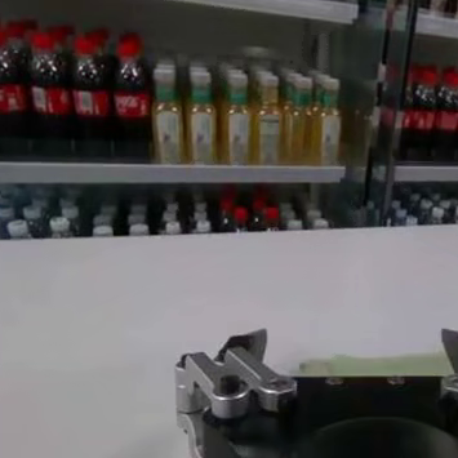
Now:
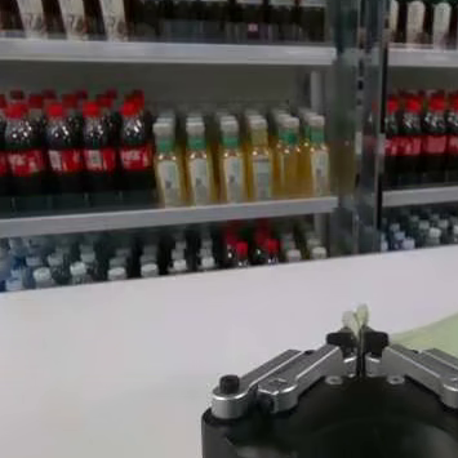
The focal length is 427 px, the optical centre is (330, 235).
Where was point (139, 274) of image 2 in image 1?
[127, 234]
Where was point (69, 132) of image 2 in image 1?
[56, 68]
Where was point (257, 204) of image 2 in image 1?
[261, 168]
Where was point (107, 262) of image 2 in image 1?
[92, 219]
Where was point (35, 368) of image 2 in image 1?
[53, 331]
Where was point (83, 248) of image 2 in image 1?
[63, 202]
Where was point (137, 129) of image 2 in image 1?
[135, 73]
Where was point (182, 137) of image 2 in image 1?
[184, 87]
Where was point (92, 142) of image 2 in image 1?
[83, 82]
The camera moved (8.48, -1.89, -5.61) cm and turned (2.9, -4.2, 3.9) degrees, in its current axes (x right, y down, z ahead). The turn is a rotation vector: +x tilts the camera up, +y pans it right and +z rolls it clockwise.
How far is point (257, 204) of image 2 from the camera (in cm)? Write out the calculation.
Match in image 1: (261, 168)
Lens distortion: small
Corrected for the turn = (261, 168) rotated by (-2.9, 4.2, -3.9) degrees = (290, 194)
Shift in x = 290 − 257 = 33 px
Pixels from centre = 290 − 330 = -40 px
Depth = (focal length × move right − pixels from centre × move ahead) / shift = (427 × 8.48 − (-40) × (-5.61)) / 33 = (3620.96 − 224.4) / 33 = 3396.56 / 33 = 102.9 cm
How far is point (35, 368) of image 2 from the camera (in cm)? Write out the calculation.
Match in image 1: (53, 331)
Lens distortion: small
Corrected for the turn = (53, 331) rotated by (-2.9, 4.2, -3.9) degrees = (100, 366)
Shift in x = 100 − 35 = 65 px
Pixels from centre = 100 − 330 = -230 px
Depth = (focal length × move right − pixels from centre × move ahead) / shift = (427 × 8.48 − (-230) × (-5.61)) / 65 = (3620.96 − 1290.3) / 65 = 2330.66 / 65 = 35.9 cm
